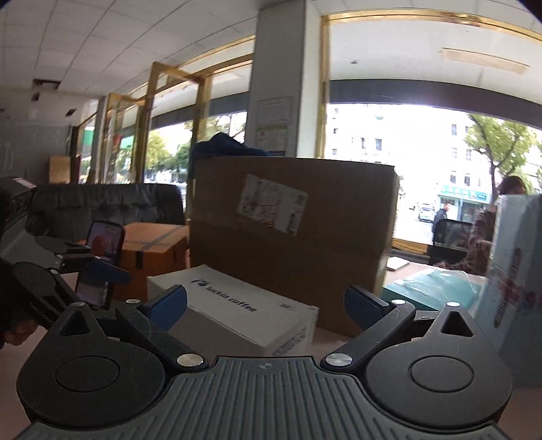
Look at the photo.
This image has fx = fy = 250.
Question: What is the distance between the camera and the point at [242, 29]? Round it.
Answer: About 211 centimeters from the camera.

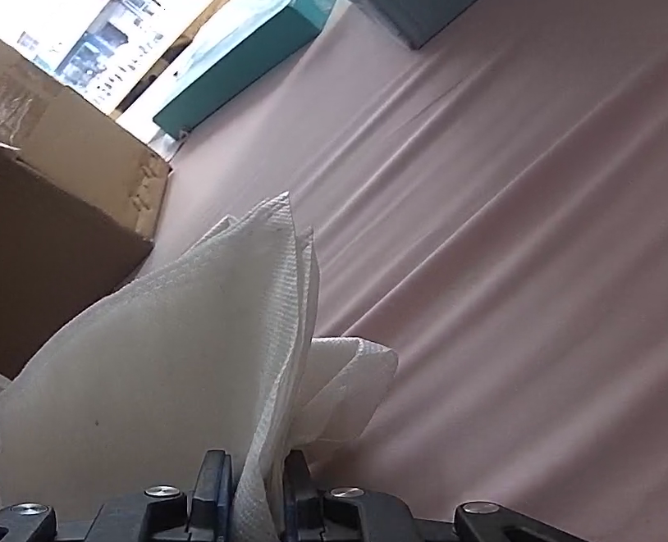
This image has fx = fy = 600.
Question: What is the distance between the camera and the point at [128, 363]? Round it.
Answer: About 16 centimeters from the camera.

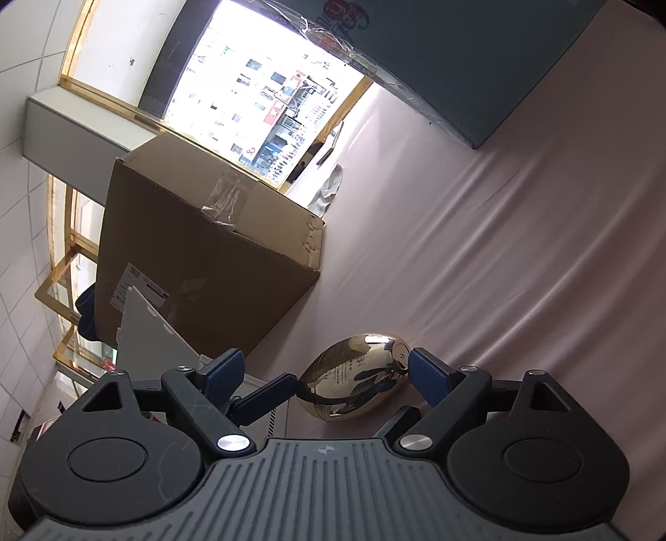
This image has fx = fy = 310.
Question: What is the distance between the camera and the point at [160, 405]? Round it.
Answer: About 8 centimeters from the camera.

